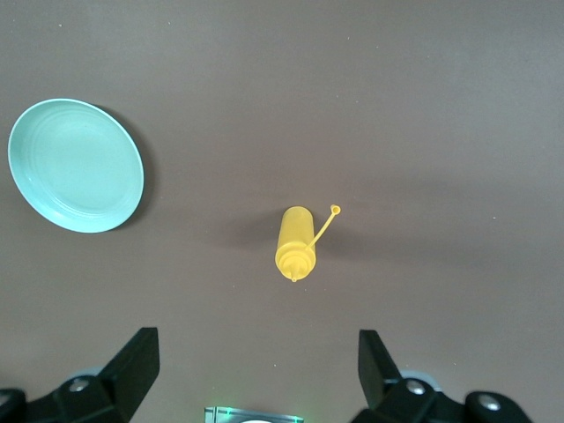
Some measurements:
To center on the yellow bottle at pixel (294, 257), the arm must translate right.
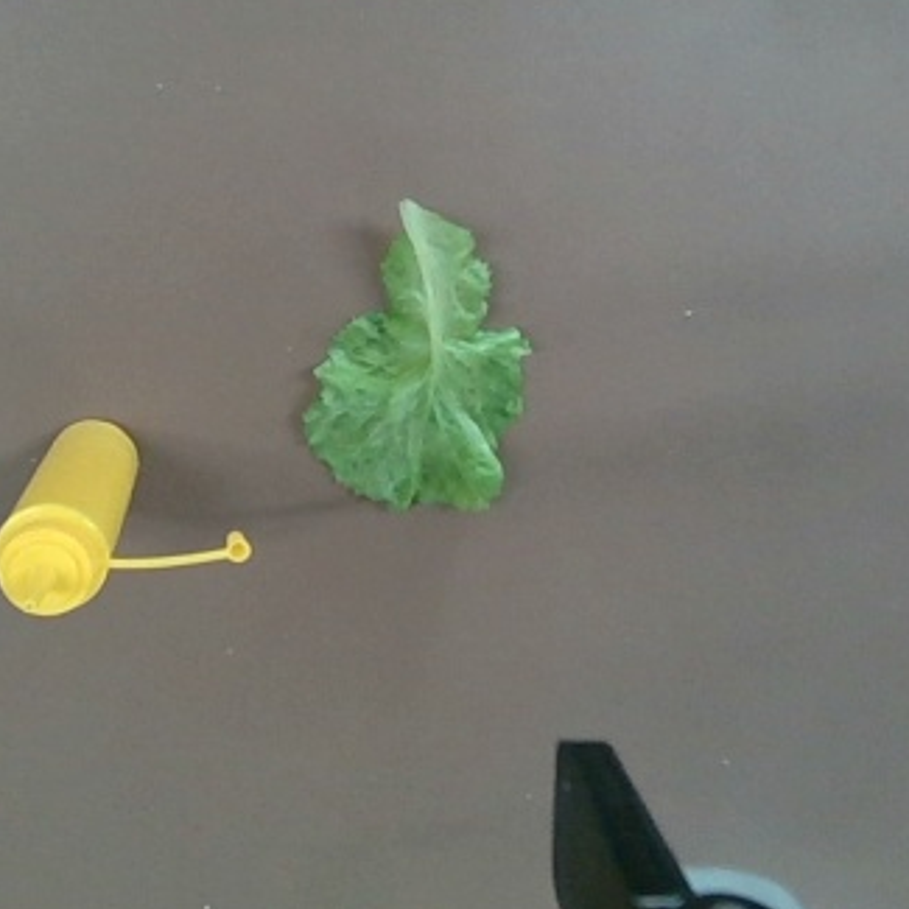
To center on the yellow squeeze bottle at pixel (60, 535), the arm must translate left.
